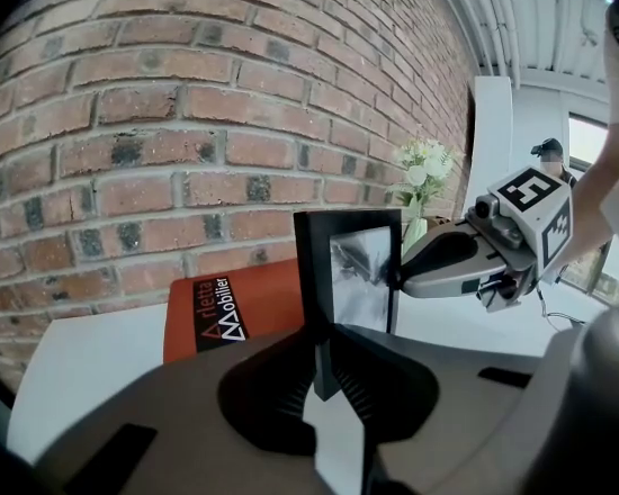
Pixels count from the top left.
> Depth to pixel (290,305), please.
~21.3 centimeters.
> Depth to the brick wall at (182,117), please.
~15.8 centimeters.
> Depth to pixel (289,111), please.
~22.8 centimeters.
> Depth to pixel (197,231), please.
~22.6 centimeters.
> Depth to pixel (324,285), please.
~10.7 centimeters.
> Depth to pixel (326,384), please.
~11.9 centimeters.
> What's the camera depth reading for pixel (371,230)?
~12.1 centimeters.
